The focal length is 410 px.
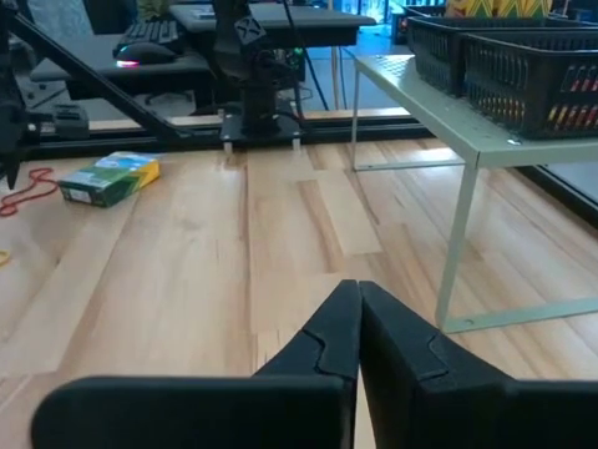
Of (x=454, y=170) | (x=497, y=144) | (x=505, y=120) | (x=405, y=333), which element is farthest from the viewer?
(x=454, y=170)

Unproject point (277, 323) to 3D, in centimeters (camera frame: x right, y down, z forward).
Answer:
(-1.7, 8.0, 32.9)

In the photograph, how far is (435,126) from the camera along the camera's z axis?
29.4 centimetres

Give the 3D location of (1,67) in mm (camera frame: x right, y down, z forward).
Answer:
(-283, -149, 402)

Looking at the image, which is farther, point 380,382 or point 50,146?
point 50,146

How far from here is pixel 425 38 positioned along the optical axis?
1.198 feet

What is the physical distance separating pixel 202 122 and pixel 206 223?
0.317 metres

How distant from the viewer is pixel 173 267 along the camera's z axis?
1.302 feet

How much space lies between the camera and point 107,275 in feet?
1.282

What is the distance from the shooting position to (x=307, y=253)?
0.410m

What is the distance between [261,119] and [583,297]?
0.496 m

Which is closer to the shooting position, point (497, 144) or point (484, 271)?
point (497, 144)

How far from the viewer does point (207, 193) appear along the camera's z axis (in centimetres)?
52.5

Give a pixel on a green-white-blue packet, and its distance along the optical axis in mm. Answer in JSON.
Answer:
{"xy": [111, 177], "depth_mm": 511}

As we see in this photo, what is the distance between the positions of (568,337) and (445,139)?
0.188 m

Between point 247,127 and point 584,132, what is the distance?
0.499 m

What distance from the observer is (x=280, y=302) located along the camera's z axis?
351 mm

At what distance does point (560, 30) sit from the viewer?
314mm
